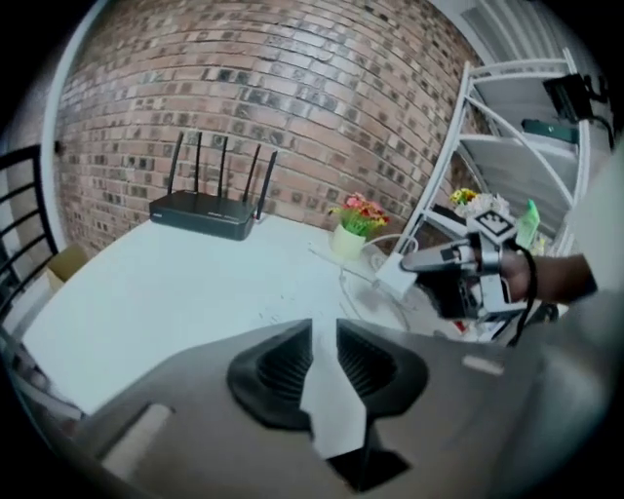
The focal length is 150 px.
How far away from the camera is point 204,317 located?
5.66 inches

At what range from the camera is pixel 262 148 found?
41.6 cm

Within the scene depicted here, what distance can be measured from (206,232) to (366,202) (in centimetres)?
40.2

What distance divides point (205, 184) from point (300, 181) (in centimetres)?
34.9

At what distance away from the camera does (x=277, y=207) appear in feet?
1.727

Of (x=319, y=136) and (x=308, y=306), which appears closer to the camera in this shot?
(x=308, y=306)

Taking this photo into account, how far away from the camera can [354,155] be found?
0.478 meters

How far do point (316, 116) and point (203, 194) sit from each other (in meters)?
0.439

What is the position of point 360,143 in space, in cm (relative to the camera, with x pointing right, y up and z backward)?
(16.1, 38.2, -45.9)

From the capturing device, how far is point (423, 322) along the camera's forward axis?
285mm

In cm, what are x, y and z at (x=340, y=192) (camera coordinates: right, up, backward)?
(9.5, 21.4, -54.2)

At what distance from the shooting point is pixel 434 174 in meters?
0.508

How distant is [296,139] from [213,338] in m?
0.552

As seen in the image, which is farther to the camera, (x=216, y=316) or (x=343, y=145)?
(x=343, y=145)

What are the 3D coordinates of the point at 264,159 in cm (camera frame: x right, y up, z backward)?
(-17.3, 29.9, -43.5)

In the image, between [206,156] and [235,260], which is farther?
[206,156]

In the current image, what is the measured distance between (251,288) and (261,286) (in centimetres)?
1.9

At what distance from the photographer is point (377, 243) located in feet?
2.291

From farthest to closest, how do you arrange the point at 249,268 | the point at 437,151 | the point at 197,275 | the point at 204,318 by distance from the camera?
the point at 437,151
the point at 249,268
the point at 197,275
the point at 204,318

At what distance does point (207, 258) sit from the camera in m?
0.227

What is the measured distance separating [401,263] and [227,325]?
256 millimetres

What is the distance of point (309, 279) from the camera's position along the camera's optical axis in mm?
292

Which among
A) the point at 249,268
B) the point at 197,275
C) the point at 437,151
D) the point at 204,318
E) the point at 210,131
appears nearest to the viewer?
the point at 204,318
